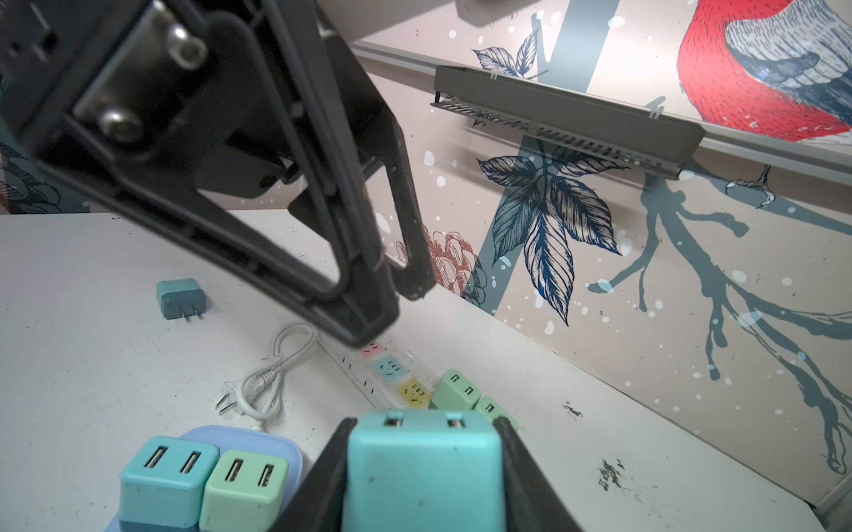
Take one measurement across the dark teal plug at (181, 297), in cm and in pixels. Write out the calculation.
True size ≈ 4.5 cm
Edges: (180, 279), (184, 317)
Size in the image = √((184 − 180)² + (317 − 279)²) = 38 px
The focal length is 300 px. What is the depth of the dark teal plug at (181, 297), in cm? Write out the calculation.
Depth = focal length × true size / size in the image = 300 × 4.5 / 38 = 35.5 cm
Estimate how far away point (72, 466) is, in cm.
21.4
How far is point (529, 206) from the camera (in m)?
0.629
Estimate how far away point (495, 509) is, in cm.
7.1
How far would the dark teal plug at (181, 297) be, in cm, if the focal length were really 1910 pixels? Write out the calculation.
Depth = focal length × true size / size in the image = 1910 × 4.5 / 38 = 226.2 cm
